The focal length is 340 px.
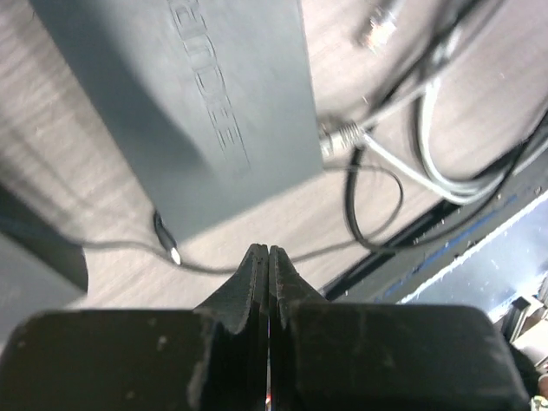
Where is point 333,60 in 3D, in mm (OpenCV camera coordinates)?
(36, -88, 205)

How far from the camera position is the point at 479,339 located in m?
0.032

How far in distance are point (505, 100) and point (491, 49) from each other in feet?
0.219

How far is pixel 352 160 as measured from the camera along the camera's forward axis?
26.2 centimetres

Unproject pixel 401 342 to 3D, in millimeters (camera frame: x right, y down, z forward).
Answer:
(12, 13, 32)

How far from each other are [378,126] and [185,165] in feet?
0.505

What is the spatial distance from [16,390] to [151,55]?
13.5cm

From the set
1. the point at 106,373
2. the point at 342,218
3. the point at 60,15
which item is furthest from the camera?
the point at 342,218

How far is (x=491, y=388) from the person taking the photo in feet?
0.097

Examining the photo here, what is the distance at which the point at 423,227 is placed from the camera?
15.05 inches

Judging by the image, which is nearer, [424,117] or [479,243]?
[424,117]

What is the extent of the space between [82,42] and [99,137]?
0.182ft

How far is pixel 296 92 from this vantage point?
175 millimetres

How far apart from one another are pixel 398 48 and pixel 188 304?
243mm

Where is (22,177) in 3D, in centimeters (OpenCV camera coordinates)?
(-12.3, -1.4, 16.5)

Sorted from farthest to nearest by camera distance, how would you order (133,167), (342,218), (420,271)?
1. (420,271)
2. (342,218)
3. (133,167)

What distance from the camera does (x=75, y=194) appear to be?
0.597ft

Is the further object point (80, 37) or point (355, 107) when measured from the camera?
point (355, 107)

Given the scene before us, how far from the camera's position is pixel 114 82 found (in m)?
0.136

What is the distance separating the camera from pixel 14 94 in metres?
0.145

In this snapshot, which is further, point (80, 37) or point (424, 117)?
point (424, 117)

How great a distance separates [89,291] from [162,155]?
122 mm

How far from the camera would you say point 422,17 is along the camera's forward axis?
0.217m
